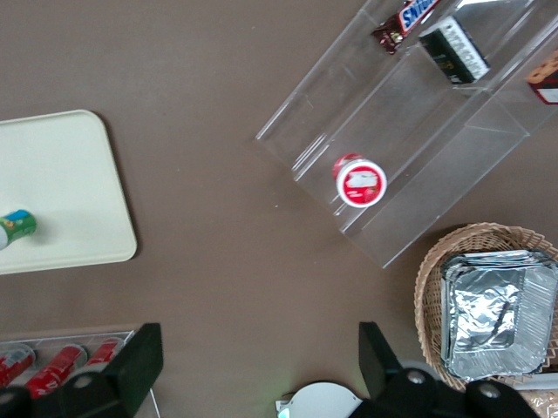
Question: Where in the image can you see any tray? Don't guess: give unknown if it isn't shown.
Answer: (61,183)

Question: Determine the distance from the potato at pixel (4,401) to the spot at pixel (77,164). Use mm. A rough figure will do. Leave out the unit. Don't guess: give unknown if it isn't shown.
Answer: unknown

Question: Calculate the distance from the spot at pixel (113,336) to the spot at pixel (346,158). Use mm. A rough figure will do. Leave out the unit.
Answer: 572

